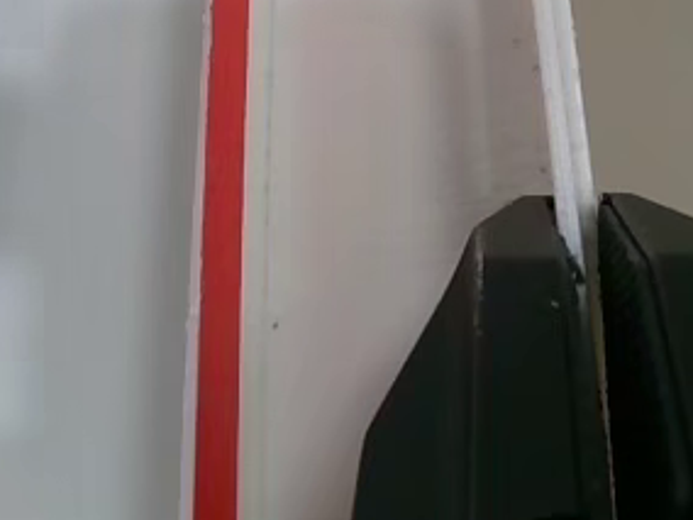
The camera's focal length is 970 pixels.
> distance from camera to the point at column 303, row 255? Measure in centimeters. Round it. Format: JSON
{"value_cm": 12}
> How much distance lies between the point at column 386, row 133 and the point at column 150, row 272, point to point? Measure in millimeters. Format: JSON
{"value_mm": 34}
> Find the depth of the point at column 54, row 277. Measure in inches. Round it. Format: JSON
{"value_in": 5}
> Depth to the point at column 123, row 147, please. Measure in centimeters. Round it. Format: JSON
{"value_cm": 13}
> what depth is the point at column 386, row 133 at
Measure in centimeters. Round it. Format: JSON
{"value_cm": 12}
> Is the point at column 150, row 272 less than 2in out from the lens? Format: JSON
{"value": false}
